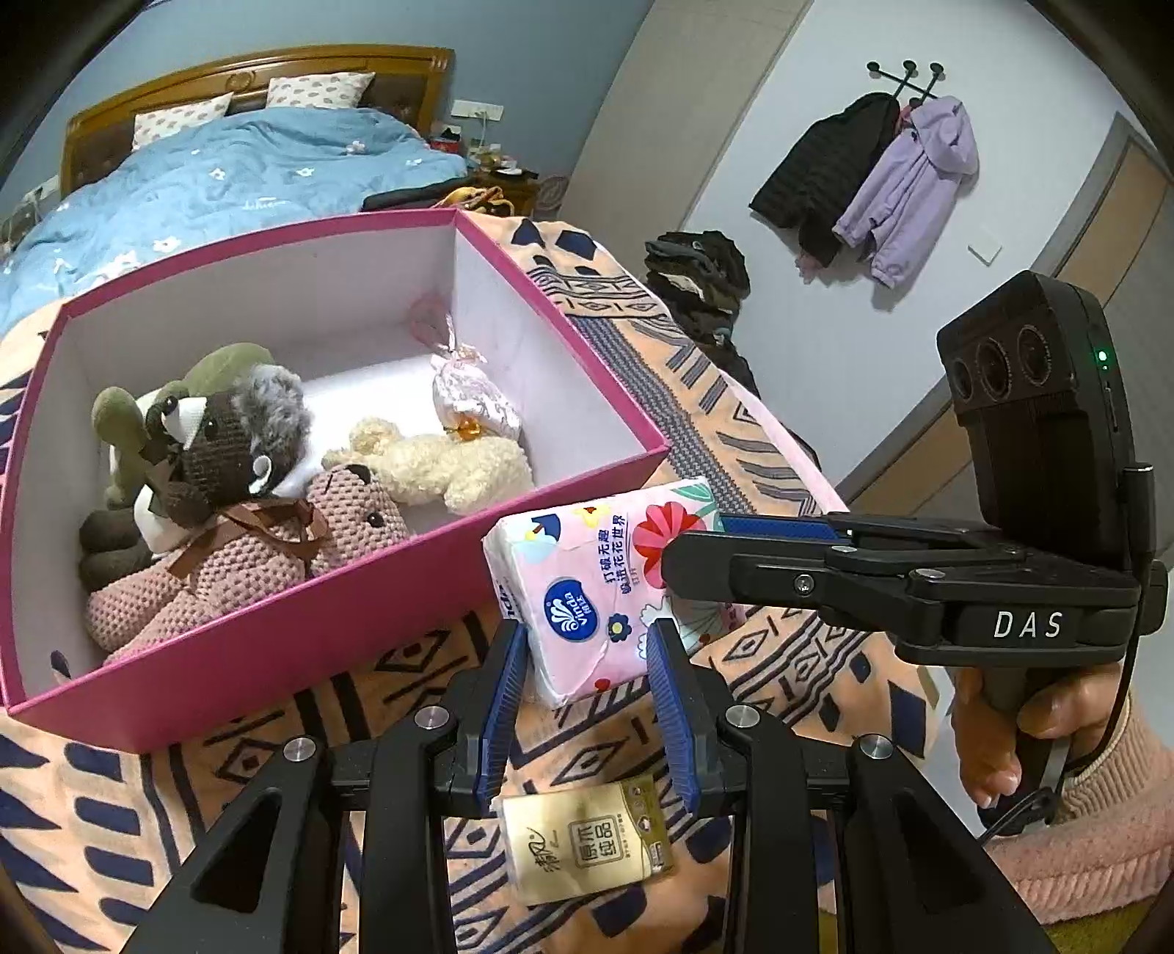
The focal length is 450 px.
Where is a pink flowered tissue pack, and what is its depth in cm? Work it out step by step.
Pixel: (595, 588)
Endpoints: (593, 500), (640, 676)
Span in pixels = √((640 - 593)² + (676 - 500)²) = 182 px
Actual span ≈ 5.1 cm
Depth = focal length × actual span / span in pixels = 450 × 5.1 / 182 = 12.6 cm
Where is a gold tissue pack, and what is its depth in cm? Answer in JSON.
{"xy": [587, 845], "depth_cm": 16.1}
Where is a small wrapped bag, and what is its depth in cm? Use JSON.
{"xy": [469, 397], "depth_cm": 22.9}
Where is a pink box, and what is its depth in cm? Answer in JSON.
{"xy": [353, 631], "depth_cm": 15.3}
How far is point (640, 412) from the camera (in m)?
0.200
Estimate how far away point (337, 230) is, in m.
0.212
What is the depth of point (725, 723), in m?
0.076
